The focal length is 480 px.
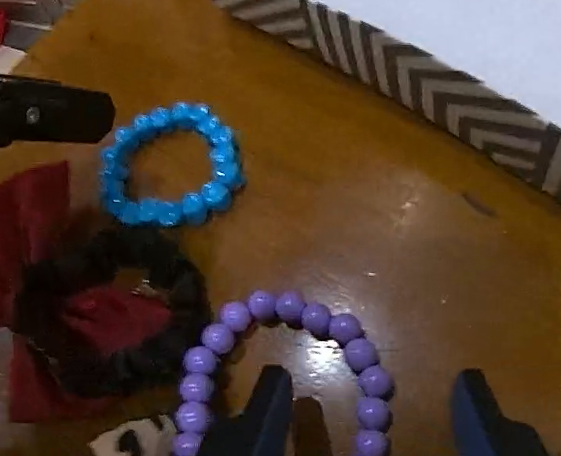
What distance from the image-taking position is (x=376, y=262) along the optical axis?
0.150 metres

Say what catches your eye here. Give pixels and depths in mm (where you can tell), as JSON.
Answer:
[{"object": "striped black-and-white tray", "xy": [467, 96], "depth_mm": 136}, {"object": "purple bead bracelet", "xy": [262, 304]}, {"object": "black scrunchie", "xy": [114, 317], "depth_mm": 152}, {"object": "blue bead bracelet", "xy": [210, 189]}]

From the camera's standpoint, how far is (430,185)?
15.8 cm

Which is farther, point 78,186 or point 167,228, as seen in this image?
point 78,186

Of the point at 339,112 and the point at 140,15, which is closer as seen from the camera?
the point at 339,112

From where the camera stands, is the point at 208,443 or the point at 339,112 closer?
the point at 208,443

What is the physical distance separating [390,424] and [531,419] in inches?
1.62

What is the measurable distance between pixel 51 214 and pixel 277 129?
0.094 m

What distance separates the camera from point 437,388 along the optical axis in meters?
0.128

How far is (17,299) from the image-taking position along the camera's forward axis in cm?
14.4

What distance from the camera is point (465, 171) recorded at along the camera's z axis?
15.8cm

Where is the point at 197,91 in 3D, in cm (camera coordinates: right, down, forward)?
(-3.9, -6.1, 21.0)

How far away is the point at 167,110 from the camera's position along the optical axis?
0.652 feet

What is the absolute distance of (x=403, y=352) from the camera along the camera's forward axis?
135 millimetres

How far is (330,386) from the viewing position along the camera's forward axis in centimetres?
13.6

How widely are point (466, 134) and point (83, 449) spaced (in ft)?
0.564

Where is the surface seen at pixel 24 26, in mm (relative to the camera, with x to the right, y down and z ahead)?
(-1318, -999, 2022)

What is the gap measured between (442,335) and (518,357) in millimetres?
24
